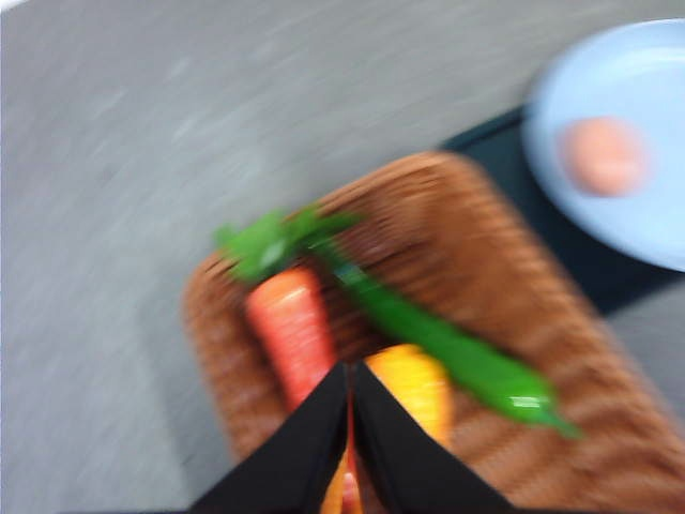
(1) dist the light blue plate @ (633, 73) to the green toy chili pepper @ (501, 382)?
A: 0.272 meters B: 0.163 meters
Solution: A: 0.272 meters
